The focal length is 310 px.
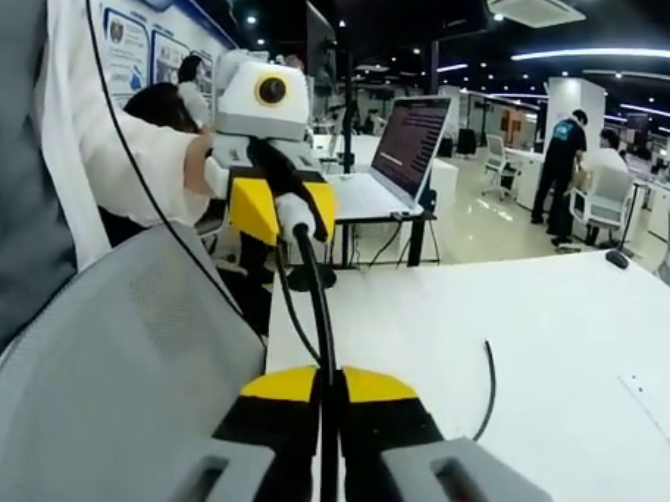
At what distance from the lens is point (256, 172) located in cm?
18.7

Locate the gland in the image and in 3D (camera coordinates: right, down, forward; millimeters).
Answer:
[293,217], at (-22, -17, 160)

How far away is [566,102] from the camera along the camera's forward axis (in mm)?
4057

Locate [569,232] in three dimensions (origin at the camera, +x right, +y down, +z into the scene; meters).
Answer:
(2.525, -0.151, 2.636)

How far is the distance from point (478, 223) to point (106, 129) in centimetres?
329.0

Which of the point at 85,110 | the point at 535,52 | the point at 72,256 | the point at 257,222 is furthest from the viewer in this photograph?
the point at 535,52

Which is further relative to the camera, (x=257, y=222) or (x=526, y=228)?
(x=526, y=228)

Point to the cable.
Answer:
(318, 304)

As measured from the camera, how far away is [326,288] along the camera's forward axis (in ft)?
2.014

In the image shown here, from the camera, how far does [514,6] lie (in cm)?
194.0

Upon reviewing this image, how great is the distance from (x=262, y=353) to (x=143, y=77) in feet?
7.804

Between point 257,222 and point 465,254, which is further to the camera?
point 465,254

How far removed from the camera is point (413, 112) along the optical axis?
0.672 metres

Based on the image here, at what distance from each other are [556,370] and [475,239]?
247.6 cm

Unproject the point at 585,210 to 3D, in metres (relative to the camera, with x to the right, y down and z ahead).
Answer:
(2.137, -0.301, 1.984)

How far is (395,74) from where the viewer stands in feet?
14.287

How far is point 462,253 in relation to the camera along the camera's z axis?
240.3 cm

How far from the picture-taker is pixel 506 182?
3924mm

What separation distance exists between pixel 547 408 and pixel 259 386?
17.22 inches
